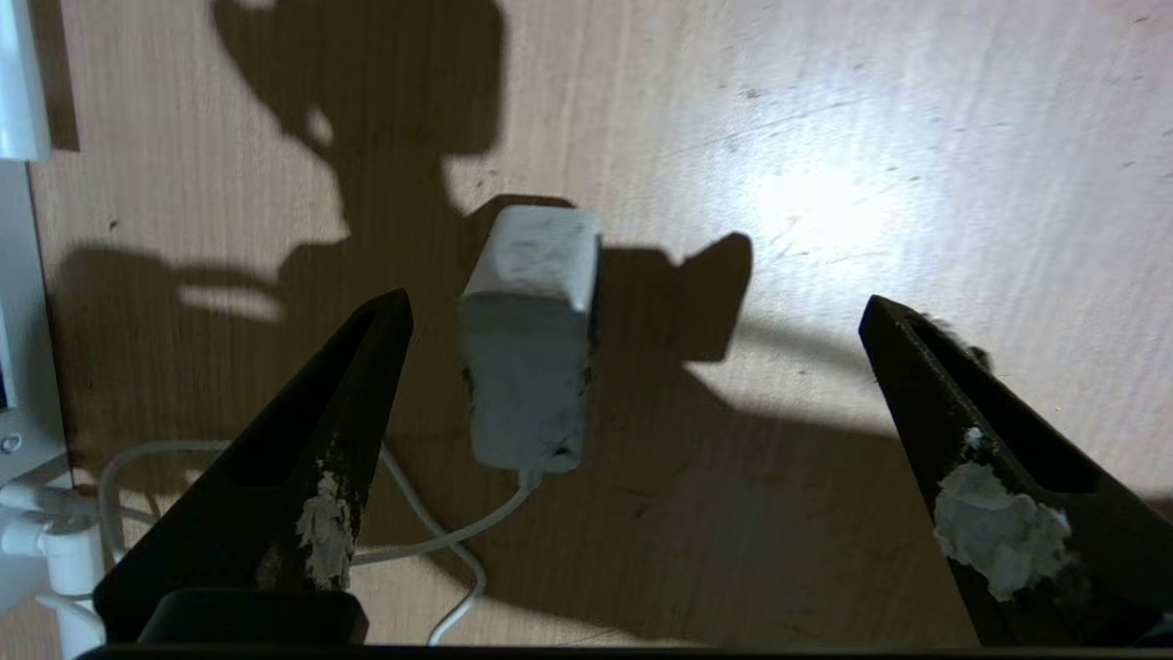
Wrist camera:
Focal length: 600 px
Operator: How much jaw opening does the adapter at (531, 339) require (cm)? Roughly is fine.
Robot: Roughly 3 cm.
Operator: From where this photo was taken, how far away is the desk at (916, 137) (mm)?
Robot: Roughly 174 mm from the viewpoint.
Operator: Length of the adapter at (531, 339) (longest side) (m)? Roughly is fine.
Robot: I make the adapter at (531, 339) about 0.07 m.
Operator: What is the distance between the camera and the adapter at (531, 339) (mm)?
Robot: It's roughly 135 mm from the lens.
